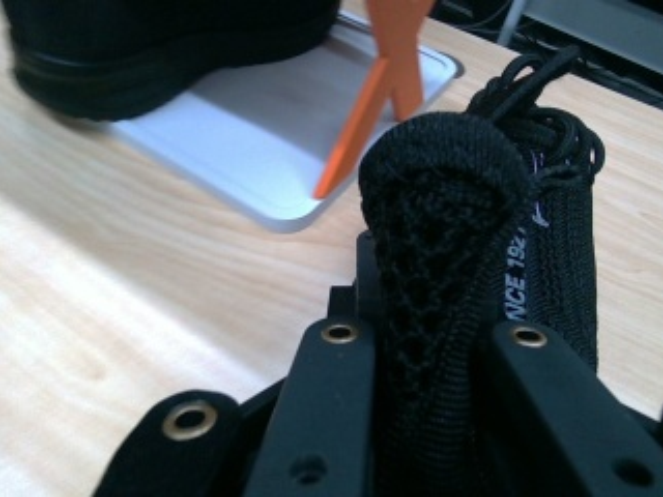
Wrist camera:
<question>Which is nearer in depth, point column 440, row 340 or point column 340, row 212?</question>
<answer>point column 440, row 340</answer>
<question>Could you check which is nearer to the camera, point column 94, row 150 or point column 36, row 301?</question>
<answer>point column 36, row 301</answer>
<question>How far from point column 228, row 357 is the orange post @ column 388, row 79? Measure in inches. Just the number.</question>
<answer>7.3</answer>
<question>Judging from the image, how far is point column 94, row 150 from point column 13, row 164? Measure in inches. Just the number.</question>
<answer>1.8</answer>
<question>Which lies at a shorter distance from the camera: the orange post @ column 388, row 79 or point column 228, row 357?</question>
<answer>point column 228, row 357</answer>
